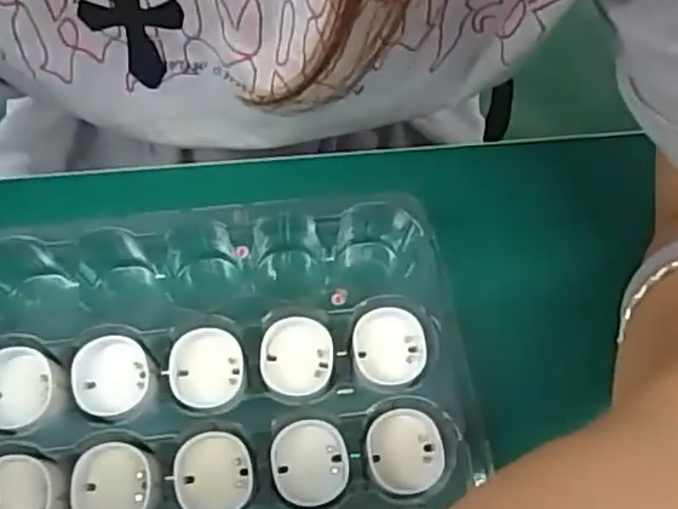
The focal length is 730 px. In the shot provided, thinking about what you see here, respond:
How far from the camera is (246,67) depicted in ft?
0.963

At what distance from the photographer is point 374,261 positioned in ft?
1.109

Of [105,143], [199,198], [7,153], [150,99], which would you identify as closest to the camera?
[150,99]

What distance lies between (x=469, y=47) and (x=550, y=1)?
0.209 ft

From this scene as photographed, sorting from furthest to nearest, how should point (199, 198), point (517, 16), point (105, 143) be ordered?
1. point (105, 143)
2. point (199, 198)
3. point (517, 16)

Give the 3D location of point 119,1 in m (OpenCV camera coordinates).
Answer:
(-0.082, -0.094, 0.271)

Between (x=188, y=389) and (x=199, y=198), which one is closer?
(x=188, y=389)

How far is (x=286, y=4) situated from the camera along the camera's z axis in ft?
0.875

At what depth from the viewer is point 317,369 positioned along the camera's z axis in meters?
0.294

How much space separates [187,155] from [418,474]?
23.5 cm

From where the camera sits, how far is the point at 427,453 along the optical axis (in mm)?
284

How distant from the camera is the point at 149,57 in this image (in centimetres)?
30.3

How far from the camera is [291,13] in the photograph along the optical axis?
268 millimetres

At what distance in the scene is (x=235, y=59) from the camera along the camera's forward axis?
0.294 m

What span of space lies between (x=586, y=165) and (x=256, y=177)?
0.535 ft

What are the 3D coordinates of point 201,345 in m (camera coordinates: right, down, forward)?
(-0.055, 0.037, 0.290)

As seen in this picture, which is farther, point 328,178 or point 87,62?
point 328,178

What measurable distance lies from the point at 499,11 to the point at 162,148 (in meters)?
0.216

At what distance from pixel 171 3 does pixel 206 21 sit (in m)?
0.015

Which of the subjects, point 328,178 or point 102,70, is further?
point 328,178

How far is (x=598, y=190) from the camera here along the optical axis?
0.350 meters

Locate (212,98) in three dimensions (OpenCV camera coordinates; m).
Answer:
(-0.057, -0.070, 0.327)

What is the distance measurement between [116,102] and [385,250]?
0.137m
